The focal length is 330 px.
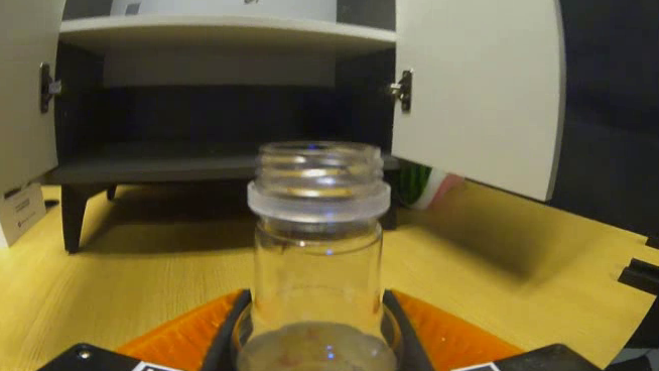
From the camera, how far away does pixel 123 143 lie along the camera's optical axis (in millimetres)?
485

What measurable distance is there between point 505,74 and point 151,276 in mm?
443

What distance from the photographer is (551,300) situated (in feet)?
0.94

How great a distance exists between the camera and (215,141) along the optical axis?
560mm

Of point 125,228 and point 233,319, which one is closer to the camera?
point 233,319

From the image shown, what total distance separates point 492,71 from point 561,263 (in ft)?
1.07

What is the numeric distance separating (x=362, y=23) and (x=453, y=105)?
314 millimetres

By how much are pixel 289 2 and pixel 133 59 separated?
0.35 meters

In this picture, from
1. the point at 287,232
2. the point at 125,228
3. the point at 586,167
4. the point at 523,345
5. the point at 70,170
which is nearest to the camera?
the point at 287,232

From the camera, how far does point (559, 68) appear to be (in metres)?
0.20

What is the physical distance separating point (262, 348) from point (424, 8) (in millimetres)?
421

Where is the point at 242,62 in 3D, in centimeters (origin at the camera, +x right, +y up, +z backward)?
(-16.8, 26.7, -56.0)

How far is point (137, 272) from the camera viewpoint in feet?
1.05

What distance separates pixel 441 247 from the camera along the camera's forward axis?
44.3 cm

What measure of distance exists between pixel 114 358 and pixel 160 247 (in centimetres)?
35.5

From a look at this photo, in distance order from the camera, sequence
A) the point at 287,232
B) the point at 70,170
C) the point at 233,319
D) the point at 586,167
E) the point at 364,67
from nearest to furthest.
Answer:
1. the point at 287,232
2. the point at 233,319
3. the point at 70,170
4. the point at 364,67
5. the point at 586,167

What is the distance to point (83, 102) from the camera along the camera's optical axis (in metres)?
0.37

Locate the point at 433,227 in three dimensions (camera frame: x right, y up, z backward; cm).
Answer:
(17.3, -8.2, -51.4)

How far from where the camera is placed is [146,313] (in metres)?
0.26

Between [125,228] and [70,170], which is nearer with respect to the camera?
[70,170]

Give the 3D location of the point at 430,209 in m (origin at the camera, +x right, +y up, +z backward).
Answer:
(0.194, -0.054, -0.598)

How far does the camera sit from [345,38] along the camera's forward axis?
407 millimetres

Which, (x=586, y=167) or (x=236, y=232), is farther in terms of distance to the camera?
(x=586, y=167)
